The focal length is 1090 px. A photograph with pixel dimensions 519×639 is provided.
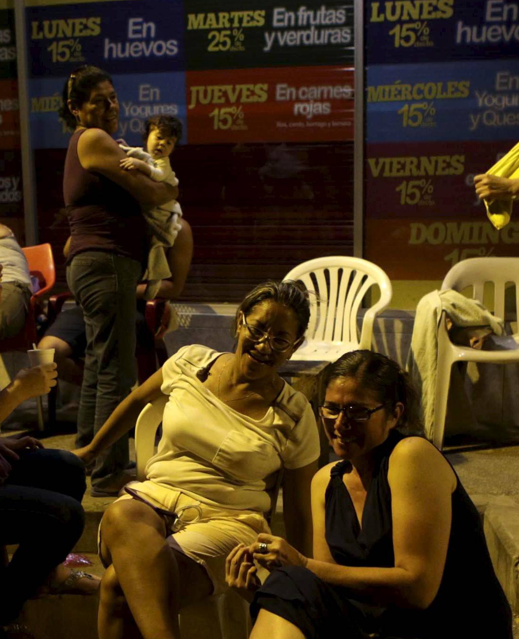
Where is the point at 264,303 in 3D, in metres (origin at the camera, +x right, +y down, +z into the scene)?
(0.02, -0.05, 3.41)

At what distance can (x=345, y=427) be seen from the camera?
109 inches

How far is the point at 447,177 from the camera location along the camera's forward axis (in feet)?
22.0

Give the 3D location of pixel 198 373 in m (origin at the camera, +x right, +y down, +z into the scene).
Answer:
(-0.20, 0.18, 3.62)

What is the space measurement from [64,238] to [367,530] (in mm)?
4870

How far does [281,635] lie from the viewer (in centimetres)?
246

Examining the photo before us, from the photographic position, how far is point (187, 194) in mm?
7012

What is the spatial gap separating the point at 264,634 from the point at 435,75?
480 centimetres

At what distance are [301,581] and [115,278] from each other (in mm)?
2714

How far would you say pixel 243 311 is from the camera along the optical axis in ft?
11.4

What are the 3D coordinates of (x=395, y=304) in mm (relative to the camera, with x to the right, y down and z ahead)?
(848, -93, 6824)

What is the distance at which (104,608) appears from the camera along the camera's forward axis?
3.13 m

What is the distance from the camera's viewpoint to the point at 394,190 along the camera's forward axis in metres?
6.76

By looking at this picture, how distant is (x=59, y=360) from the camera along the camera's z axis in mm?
6020

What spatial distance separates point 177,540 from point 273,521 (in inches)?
65.5

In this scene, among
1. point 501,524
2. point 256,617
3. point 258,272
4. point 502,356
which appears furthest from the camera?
point 258,272

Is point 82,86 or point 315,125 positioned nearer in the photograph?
point 82,86

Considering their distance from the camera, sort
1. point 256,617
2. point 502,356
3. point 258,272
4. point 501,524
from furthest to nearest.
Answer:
point 258,272, point 502,356, point 501,524, point 256,617

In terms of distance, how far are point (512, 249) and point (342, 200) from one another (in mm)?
1072

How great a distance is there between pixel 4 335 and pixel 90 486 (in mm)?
1271

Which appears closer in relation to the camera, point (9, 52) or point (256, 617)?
point (256, 617)

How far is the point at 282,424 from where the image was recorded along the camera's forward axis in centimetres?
343
